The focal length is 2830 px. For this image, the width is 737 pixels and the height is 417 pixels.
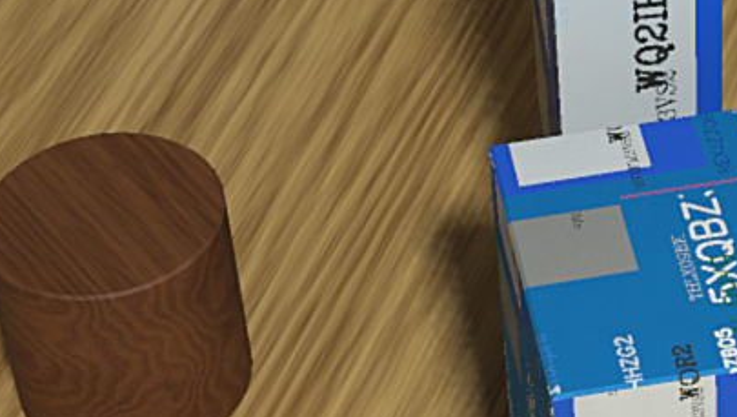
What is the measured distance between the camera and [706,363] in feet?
1.737

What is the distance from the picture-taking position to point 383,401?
2.356ft

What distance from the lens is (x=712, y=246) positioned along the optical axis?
0.553 m

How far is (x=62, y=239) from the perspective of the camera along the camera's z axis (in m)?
0.687

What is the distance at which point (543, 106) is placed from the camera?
0.693 m

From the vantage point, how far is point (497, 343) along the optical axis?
0.730m

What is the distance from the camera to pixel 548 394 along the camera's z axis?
0.531 meters

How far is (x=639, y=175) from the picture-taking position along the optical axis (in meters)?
0.570
